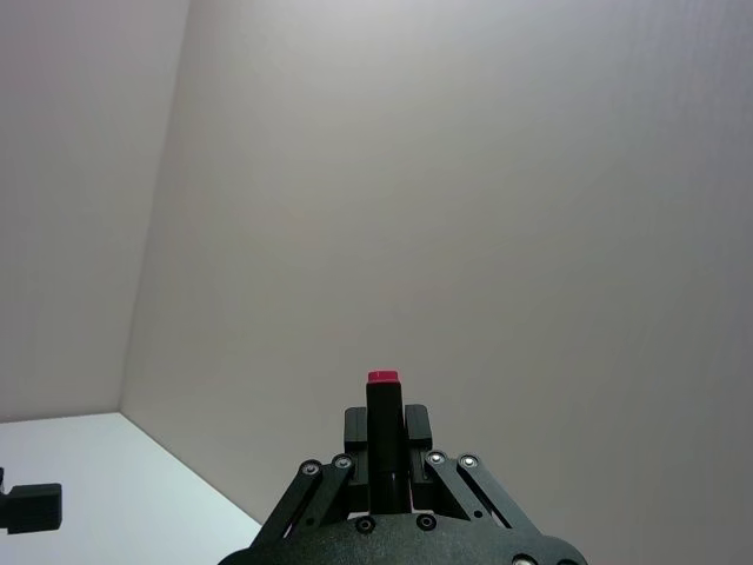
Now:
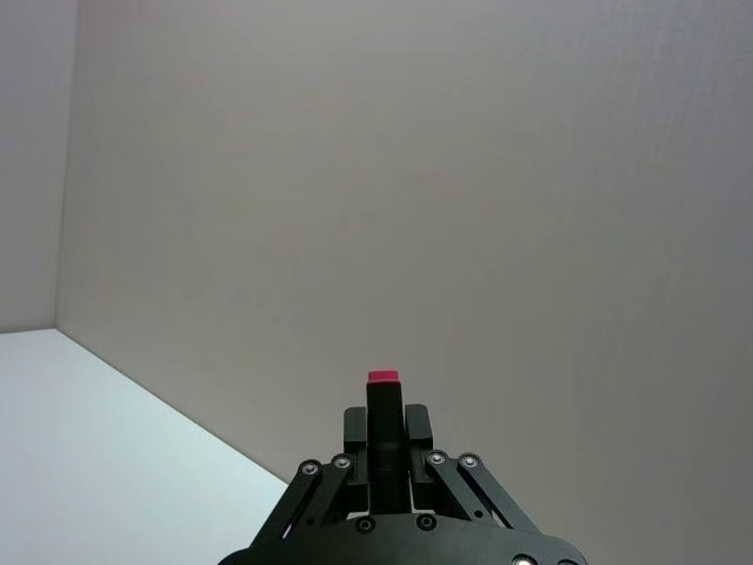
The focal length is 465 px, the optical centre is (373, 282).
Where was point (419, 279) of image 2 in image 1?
[410, 372]
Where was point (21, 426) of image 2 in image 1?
[88, 496]
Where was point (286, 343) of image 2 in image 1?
[306, 426]
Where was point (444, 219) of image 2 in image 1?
[427, 322]
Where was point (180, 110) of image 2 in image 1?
[230, 234]
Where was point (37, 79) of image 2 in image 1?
[126, 213]
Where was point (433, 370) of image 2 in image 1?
hidden
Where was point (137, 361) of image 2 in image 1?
[184, 443]
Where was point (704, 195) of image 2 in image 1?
[614, 305]
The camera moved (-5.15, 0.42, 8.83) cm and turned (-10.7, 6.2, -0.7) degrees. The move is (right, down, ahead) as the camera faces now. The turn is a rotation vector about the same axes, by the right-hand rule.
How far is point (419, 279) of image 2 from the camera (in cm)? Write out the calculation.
Match in image 1: (410, 372)
Lens distortion: small
Without the rotation = (410, 372) rotated by (10.7, -6.2, 0.7) degrees = (359, 284)
Shift in x = 359 - 419 = -60 px
Pixels from centre = 359 - 373 = -14 px
Depth = (focal length * move right - pixels from centre * move ahead) / shift = (465 * (-5.15) - (-14) * 8.83) / (-60) = (-2394.75 - (-123.62)) / (-60) = -2271.13 / (-60) = 37.9 cm
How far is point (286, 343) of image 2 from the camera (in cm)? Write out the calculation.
Match in image 1: (306, 426)
Lens distortion: small
Without the rotation = (306, 426) rotated by (10.7, -6.2, 0.7) degrees = (256, 336)
Shift in x = 256 - 286 = -30 px
Pixels from centre = 256 - 373 = -117 px
Depth = (focal length * move right - pixels from centre * move ahead) / shift = (465 * (-5.15) - (-117) * 8.83) / (-30) = (-2394.75 - (-1033.11)) / (-30) = -1361.64 / (-30) = 45.4 cm
